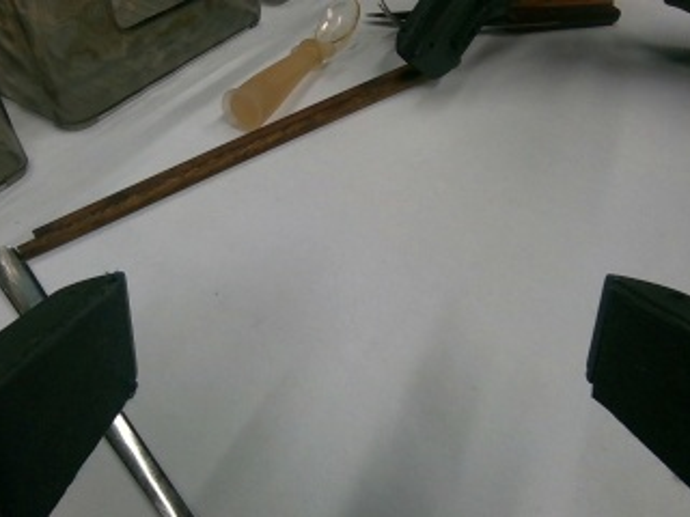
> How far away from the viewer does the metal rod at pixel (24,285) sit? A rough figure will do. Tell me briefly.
That's 15 centimetres.
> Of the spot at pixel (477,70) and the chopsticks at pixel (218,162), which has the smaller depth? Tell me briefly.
Closer: the chopsticks at pixel (218,162)
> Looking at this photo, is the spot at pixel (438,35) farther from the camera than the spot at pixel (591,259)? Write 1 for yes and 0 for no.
1
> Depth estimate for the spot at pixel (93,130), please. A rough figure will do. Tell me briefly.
It's roughly 20 centimetres from the lens.
